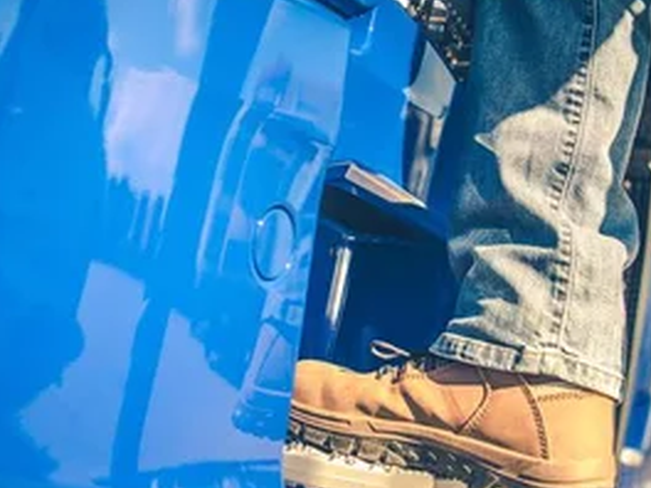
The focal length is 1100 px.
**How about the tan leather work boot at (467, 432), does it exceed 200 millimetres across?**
No

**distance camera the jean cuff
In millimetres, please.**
950 millimetres

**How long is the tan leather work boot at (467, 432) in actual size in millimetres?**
293 millimetres

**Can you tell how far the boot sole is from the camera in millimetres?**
993 millimetres

